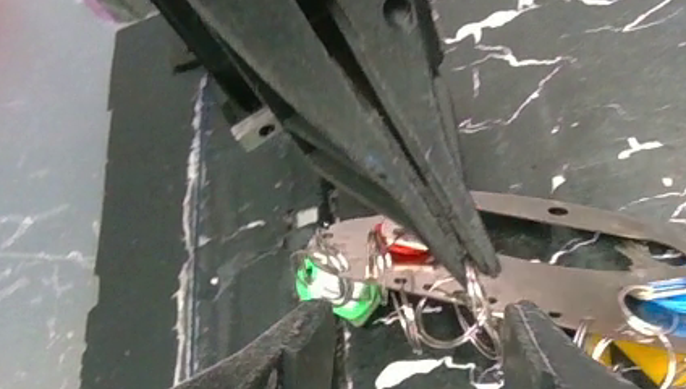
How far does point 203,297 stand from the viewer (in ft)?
1.065

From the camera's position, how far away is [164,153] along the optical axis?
382 millimetres

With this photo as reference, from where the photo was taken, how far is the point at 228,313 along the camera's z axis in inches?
12.42

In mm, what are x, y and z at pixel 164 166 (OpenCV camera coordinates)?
(-89, -14, 377)

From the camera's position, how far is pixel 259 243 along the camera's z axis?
0.328 meters

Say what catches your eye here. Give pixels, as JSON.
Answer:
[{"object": "keyring", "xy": [573, 286]}]

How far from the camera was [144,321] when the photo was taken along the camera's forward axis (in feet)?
1.083

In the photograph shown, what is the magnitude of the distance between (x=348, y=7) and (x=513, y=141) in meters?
0.137

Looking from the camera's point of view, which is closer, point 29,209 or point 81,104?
point 29,209

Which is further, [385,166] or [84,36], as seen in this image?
[84,36]

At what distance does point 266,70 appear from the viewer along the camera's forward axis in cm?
18.3

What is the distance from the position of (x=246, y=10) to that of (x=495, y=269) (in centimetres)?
9.8

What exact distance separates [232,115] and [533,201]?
11.8 cm

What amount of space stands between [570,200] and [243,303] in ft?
0.484

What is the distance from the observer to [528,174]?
28.4 cm

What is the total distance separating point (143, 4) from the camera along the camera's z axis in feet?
1.518

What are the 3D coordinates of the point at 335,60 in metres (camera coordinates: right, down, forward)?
(-0.001, -0.036, 0.196)

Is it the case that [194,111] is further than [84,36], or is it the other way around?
[84,36]
